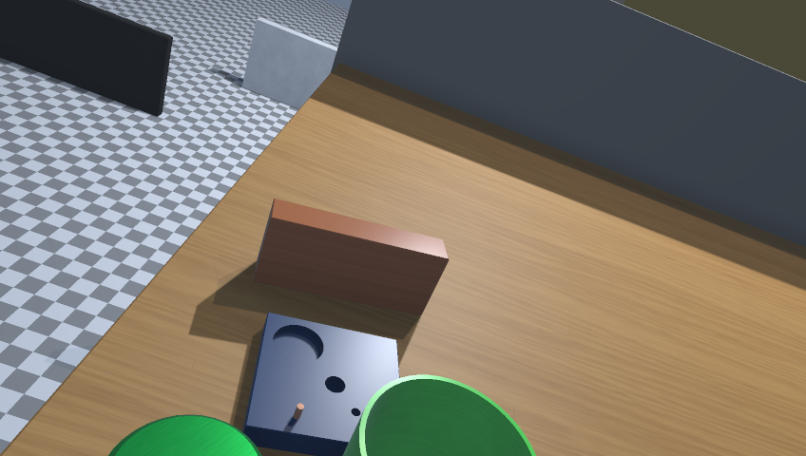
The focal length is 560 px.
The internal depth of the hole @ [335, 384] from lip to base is 0.4 in.
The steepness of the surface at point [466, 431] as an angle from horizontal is 89 degrees.
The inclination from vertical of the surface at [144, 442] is 90 degrees.
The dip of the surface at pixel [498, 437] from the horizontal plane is 90 degrees.
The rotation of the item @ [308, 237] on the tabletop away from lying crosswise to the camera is 6 degrees.
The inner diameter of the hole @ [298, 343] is 1.5 in.
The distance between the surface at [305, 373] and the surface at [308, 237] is 4.5 in.
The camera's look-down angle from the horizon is 30 degrees.
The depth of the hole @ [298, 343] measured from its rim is 0.3 in.
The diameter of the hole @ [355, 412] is 0.3 in.
